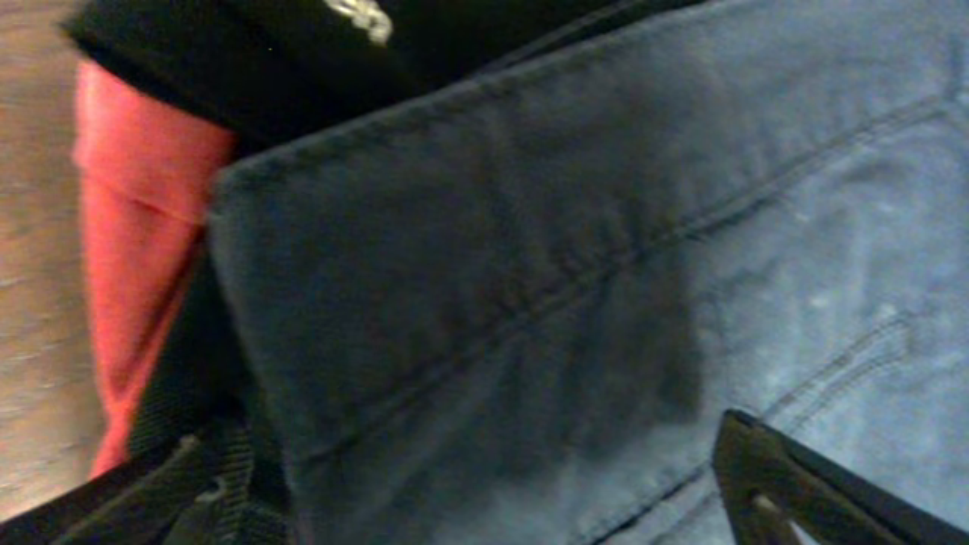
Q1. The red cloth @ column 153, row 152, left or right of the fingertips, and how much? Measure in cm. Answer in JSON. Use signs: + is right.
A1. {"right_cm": -5.4}

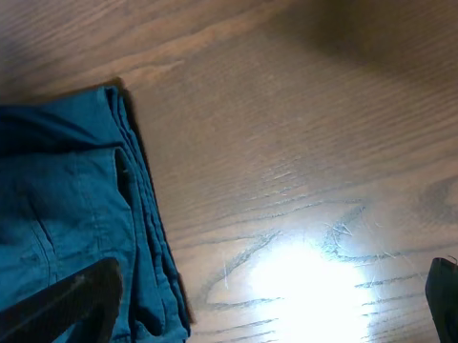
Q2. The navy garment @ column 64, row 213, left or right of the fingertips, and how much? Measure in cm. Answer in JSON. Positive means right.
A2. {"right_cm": -21.7}

